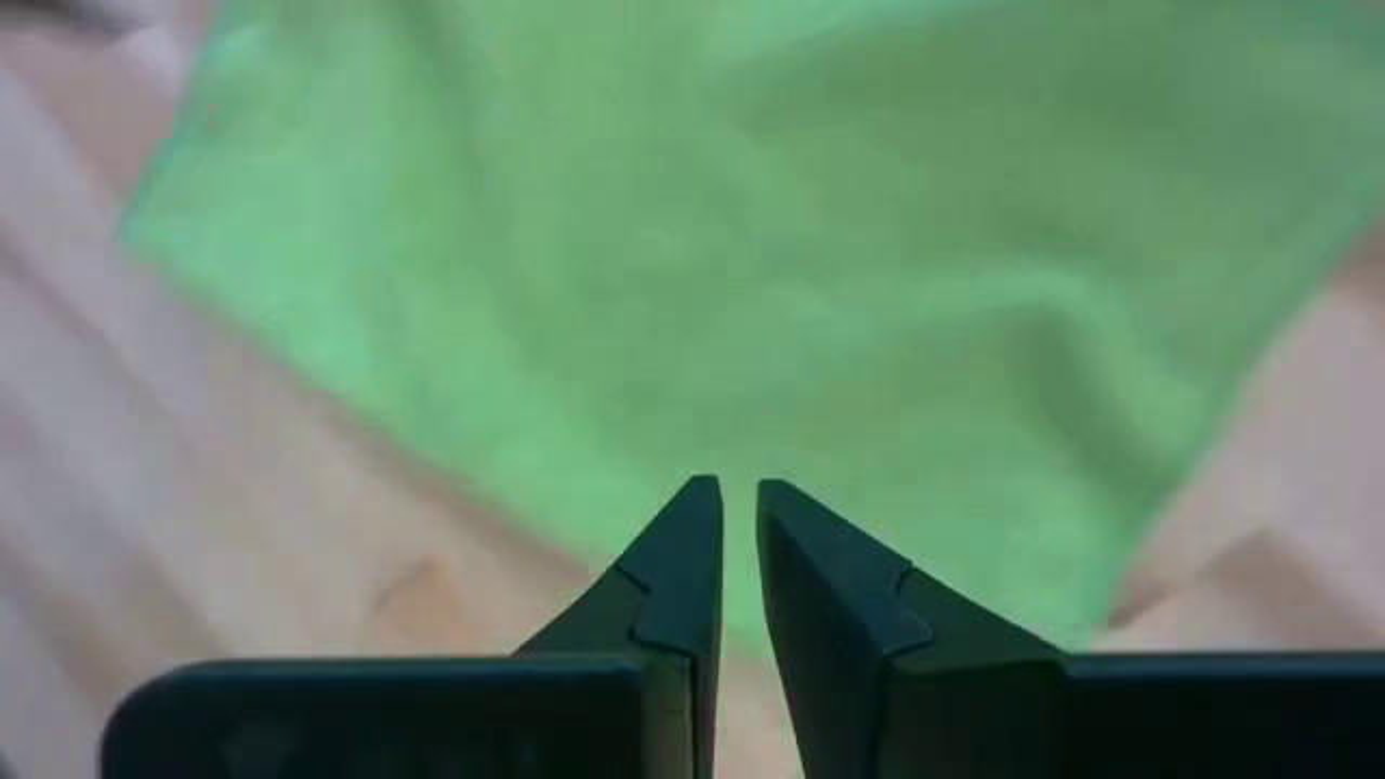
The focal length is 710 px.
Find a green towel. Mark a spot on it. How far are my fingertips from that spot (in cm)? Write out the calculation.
Where the fingertips would meet: at (756, 507), depth ~ 10.9 cm
Green towel: at (888, 249), depth ~ 17.6 cm
Ahead = object depth - fingertip depth = 17.6 - 10.9 = 6.7 cm
Right of the fingertips ~ 4.0 cm
Down from the fingertips ~ -5.3 cm
Straight-line distance = sqrt(ahead**2 + right**2 + down**2) = sqrt(6.7**2 + 4.0**2 + (-5.3)**2) = 9.4 cm
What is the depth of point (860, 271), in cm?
17.8
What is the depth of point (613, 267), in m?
0.20
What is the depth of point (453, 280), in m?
0.21
